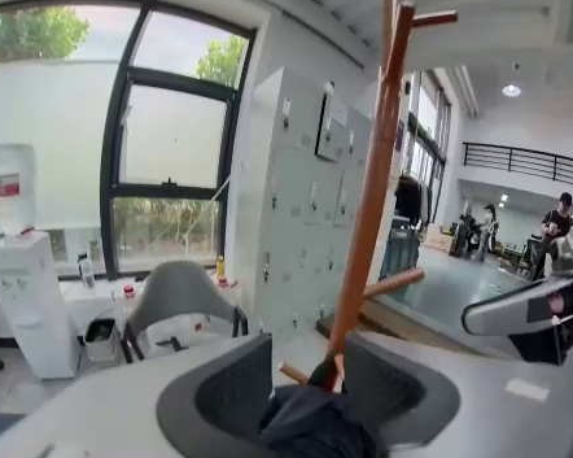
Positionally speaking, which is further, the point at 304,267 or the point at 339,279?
the point at 339,279

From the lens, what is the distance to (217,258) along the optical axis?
180.6cm

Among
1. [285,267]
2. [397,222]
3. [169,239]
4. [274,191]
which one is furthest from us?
[397,222]

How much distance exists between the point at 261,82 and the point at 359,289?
1698mm

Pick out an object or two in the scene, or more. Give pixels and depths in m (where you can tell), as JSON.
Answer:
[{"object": "pole", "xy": [372, 197], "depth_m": 0.220}, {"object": "backpack", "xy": [314, 457]}]

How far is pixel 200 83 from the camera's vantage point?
1.31 meters

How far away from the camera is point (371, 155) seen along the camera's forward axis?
0.703 ft

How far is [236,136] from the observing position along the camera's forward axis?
1.55m

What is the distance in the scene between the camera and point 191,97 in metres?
1.34

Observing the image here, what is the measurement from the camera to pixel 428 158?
415.6 cm

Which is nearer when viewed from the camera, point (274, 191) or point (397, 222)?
point (274, 191)

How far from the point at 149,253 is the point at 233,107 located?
1.42 metres

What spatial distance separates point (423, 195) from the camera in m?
2.87

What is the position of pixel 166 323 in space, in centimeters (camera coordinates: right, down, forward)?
(-68.2, 51.8, 95.3)

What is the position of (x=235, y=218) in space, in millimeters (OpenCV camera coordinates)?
(-390, -80, 1481)

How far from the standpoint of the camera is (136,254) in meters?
1.44

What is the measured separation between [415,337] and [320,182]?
4.895 feet

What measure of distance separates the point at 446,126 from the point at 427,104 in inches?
77.19
